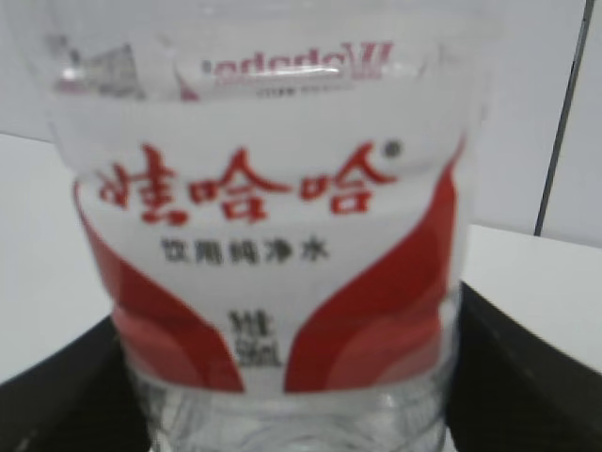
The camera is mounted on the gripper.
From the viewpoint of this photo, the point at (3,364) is 22.1 centimeters away.
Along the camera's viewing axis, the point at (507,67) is 25.7 centimeters out.
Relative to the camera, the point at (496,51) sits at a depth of 25.6 centimeters.
